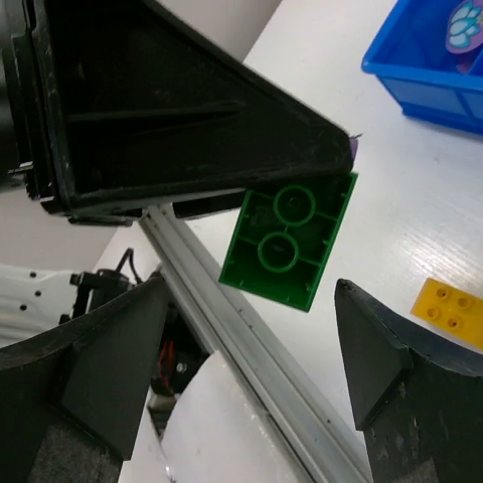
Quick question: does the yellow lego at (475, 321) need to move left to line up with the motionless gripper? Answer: yes
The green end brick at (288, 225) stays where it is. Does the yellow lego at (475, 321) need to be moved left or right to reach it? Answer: left
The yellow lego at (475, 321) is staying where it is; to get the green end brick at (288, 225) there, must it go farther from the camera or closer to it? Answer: farther
